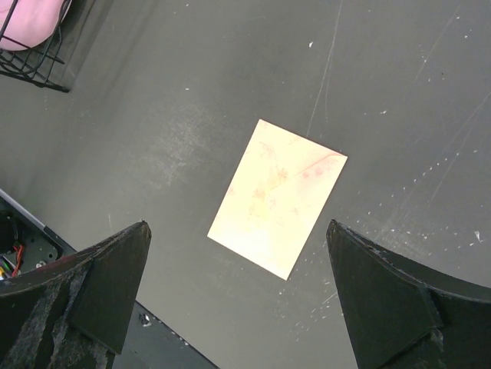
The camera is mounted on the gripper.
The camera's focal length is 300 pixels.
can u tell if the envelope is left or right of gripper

right

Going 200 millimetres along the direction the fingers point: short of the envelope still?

nope

